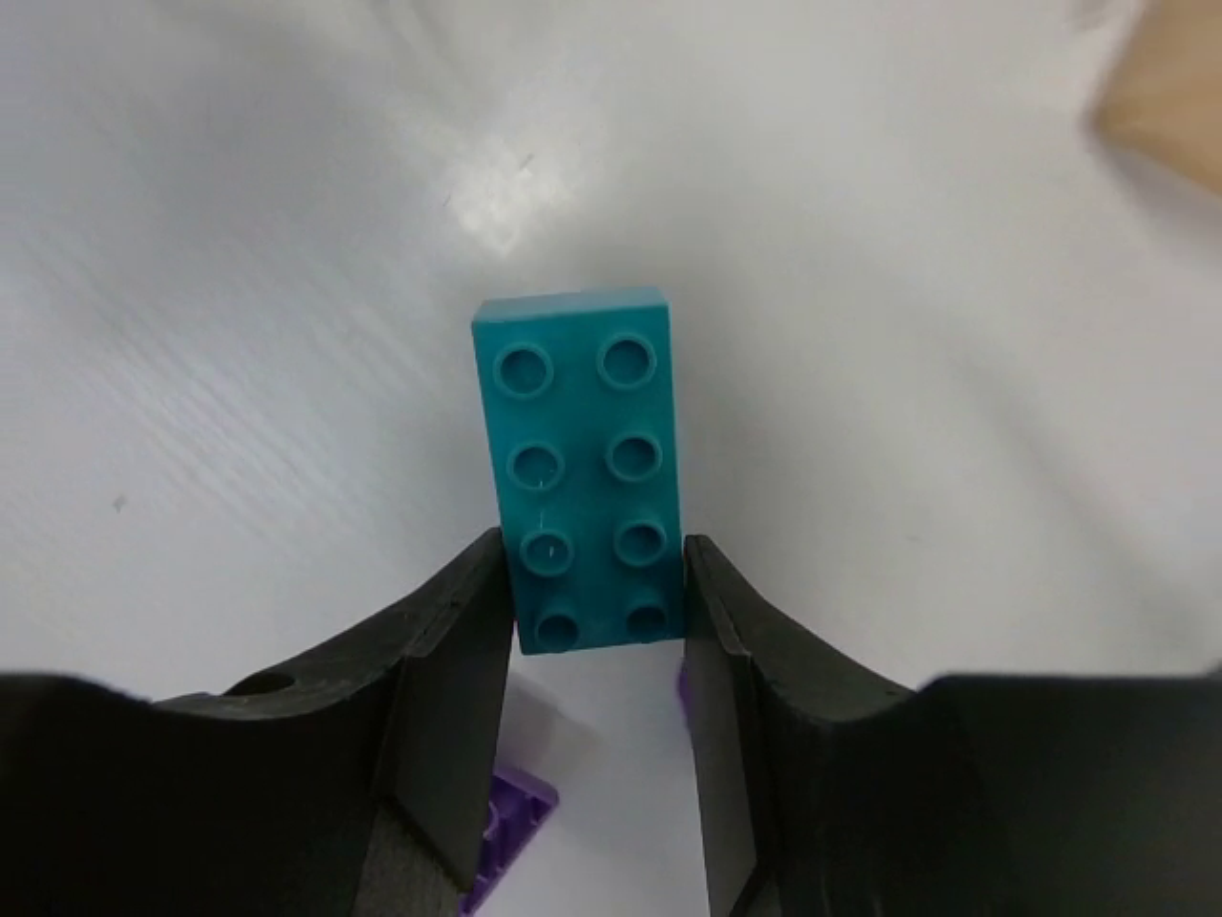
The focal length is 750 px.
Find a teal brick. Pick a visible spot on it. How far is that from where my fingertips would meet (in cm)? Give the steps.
Where the fingertips would meet: at (598, 549), depth ≈ 14.9 cm
Teal brick: at (573, 469), depth ≈ 12.5 cm
Forward = object depth − fingertip depth = 12.5 − 14.9 = -2.4 cm
Right of the fingertips ≈ -0.3 cm
Down from the fingertips ≈ -1.6 cm
Distance = √(forward² + right² + down²) = √((-2.4)² + (-0.3)² + (-1.6)²) = 2.9 cm
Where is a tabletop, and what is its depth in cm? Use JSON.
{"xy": [231, 232], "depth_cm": 16.4}
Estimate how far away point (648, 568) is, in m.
0.13
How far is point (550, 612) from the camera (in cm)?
12.9
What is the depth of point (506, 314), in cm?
11.8
